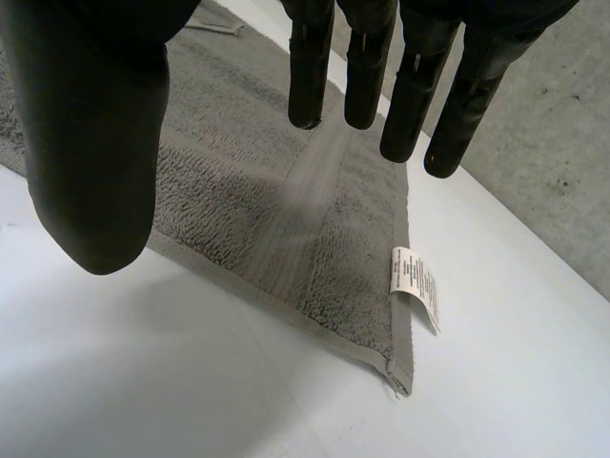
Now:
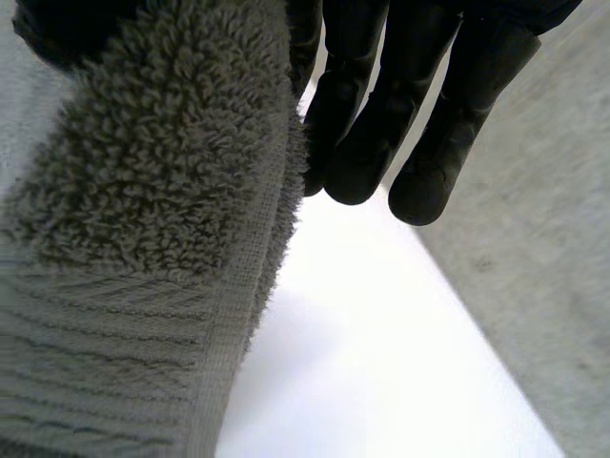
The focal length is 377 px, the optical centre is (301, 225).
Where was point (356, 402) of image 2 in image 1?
[504, 334]
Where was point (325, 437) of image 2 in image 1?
[493, 383]
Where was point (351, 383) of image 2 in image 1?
[486, 309]
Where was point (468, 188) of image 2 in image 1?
[527, 99]
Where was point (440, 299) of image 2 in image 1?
[521, 232]
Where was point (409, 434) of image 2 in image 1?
[580, 380]
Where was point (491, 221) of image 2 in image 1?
[564, 131]
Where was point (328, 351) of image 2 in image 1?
[443, 268]
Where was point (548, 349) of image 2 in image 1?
out of view
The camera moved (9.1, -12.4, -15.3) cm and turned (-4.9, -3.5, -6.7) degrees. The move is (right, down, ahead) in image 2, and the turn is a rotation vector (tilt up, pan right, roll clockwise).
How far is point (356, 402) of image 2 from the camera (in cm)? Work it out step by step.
In image 1: (504, 334)
Lens distortion: small
With the camera's turn undone = (504, 334) rotated by (4.9, 3.5, 6.7) degrees = (517, 327)
Shift in x = 517 - 356 = 161 px
Pixels from centre = 517 - 301 = 216 px
Depth = (focal length * move right - pixels from centre * move ahead) / shift = (377 * 9.1 - 216 * (-15.3)) / 161 = (3430.7 - (-3304.8)) / 161 = 6735.5 / 161 = 41.8 cm
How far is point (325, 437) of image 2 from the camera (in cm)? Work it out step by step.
In image 1: (493, 383)
Lens distortion: small
With the camera's turn undone = (493, 383) rotated by (4.9, 3.5, 6.7) degrees = (498, 373)
Shift in x = 498 - 325 = 173 px
Pixels from centre = 498 - 301 = 197 px
Depth = (focal length * move right - pixels from centre * move ahead) / shift = (377 * 9.1 - 197 * (-15.3)) / 173 = (3430.7 - (-3014.1)) / 173 = 6444.8 / 173 = 37.3 cm
